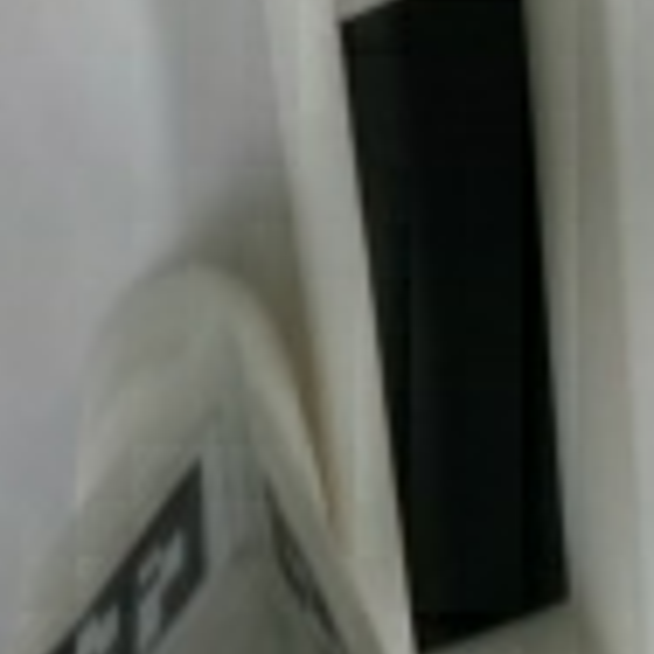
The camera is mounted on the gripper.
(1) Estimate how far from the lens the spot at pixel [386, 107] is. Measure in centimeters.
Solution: The spot at pixel [386, 107] sits about 16.2 centimeters away.
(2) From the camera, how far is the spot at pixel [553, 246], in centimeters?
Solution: Somewhere near 16.7 centimeters.
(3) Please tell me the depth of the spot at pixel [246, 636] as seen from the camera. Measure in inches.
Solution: 3.0 inches.
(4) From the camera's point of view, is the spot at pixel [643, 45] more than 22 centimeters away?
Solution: no
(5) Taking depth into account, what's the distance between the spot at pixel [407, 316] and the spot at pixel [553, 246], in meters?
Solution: Roughly 0.022 meters in a straight line.
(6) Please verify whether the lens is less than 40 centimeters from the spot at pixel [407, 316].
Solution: yes
